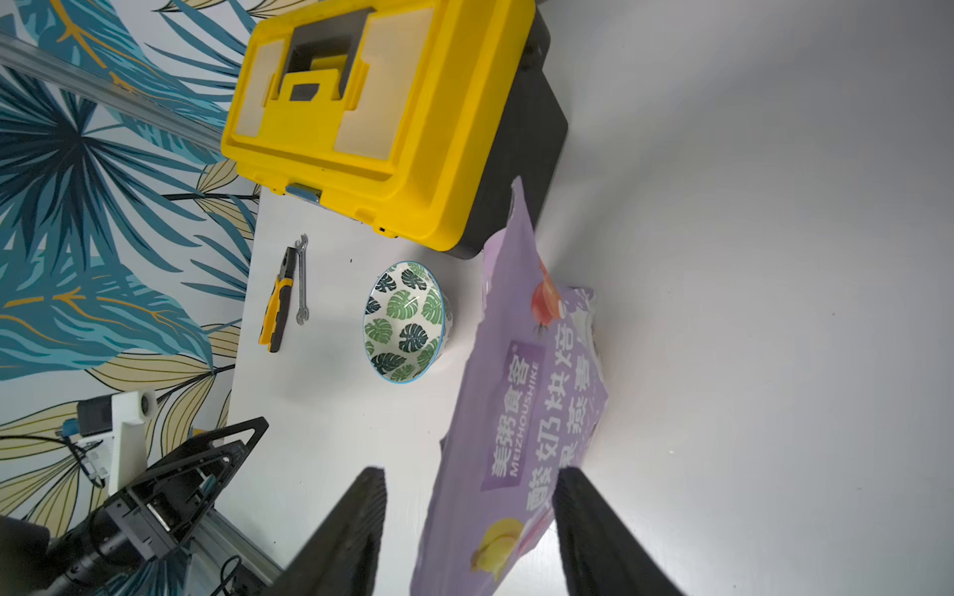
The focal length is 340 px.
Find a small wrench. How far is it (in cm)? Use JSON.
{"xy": [299, 243], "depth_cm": 59.9}
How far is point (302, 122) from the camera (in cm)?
28.5
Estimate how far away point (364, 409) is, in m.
0.454
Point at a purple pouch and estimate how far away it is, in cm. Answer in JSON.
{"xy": [531, 398], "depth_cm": 15.3}
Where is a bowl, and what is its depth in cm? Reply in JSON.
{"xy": [409, 319], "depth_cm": 41.6}
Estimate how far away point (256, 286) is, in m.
0.679
